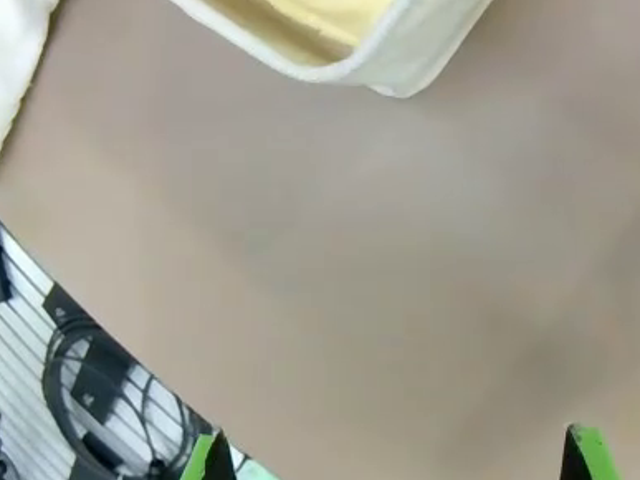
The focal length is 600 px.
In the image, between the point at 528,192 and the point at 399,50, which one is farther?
the point at 528,192

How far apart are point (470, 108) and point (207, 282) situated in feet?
0.729

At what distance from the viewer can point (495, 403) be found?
37.4 cm

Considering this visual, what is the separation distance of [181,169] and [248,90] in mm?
78

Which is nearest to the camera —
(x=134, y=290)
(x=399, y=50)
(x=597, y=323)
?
(x=399, y=50)

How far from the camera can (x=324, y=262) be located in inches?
15.70

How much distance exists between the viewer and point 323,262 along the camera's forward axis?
0.399m

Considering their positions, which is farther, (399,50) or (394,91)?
(394,91)

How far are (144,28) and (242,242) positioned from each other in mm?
176

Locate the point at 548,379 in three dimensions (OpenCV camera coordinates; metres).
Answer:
(0.145, 0.090, 0.358)

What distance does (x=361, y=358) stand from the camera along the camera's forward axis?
0.403m

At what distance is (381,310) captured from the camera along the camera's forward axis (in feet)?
1.283

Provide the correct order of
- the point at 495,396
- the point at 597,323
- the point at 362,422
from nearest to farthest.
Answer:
1. the point at 597,323
2. the point at 495,396
3. the point at 362,422

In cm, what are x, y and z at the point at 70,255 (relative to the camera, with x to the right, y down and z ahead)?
(-21.3, 1.1, 48.2)

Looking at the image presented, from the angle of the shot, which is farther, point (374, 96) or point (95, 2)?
point (95, 2)

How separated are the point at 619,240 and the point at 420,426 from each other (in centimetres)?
18.3

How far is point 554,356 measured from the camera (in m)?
0.355

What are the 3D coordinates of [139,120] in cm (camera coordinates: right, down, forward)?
(-13.6, -8.9, 43.2)

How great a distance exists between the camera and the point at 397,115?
1.191ft

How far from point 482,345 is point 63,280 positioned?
35.0cm

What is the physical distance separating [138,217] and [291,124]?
146 millimetres

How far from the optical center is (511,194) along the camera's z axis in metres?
0.347

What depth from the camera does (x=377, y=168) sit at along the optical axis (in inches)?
14.71
